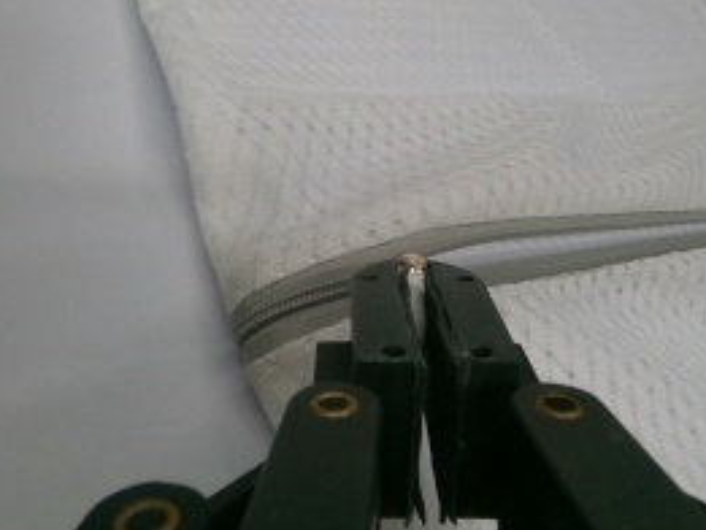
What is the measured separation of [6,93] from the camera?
0.458ft

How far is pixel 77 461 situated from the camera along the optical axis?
97 millimetres

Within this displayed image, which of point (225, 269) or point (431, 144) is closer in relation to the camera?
point (225, 269)

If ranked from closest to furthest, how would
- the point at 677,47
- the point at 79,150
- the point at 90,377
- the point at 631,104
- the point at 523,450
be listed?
1. the point at 523,450
2. the point at 90,377
3. the point at 79,150
4. the point at 631,104
5. the point at 677,47

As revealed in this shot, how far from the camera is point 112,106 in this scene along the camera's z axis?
15.0cm

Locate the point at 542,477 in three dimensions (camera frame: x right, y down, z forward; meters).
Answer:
(0.020, 0.022, 0.061)

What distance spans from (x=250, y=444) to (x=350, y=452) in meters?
0.054

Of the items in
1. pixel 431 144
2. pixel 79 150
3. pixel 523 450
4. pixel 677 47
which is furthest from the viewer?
pixel 677 47

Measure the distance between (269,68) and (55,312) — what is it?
0.104 m

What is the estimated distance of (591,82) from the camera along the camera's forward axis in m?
0.264

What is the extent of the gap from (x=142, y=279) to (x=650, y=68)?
0.284 meters

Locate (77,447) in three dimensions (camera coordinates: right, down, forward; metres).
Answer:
(-0.047, 0.031, 0.099)

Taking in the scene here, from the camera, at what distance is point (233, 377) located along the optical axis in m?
0.114

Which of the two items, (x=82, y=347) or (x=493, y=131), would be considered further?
(x=493, y=131)

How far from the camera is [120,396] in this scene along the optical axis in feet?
0.349

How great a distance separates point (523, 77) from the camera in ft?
0.798

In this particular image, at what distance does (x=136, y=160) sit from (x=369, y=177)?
6.3 centimetres

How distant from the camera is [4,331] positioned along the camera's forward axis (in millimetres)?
106

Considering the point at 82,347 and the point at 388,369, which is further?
the point at 82,347

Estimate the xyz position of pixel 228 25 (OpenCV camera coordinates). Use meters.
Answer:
(-0.040, -0.076, 0.189)

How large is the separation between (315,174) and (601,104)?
156 millimetres

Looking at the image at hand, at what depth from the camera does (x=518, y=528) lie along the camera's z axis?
0.070m

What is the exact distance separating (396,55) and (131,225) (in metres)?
0.127
